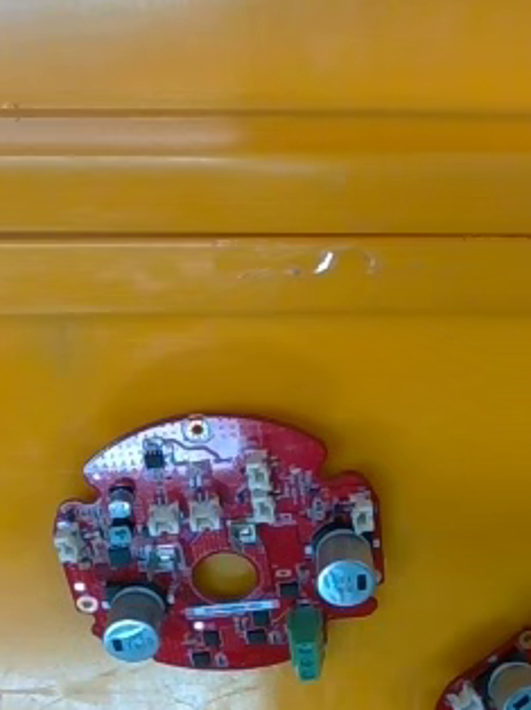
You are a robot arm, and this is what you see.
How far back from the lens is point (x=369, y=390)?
24.5 centimeters.

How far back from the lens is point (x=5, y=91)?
22.8 centimeters.

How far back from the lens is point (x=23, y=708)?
27.9 centimeters.

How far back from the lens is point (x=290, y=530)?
24.8 centimeters.

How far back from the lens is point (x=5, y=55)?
22.5 centimeters.

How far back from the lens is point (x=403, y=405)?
24.7 centimeters.

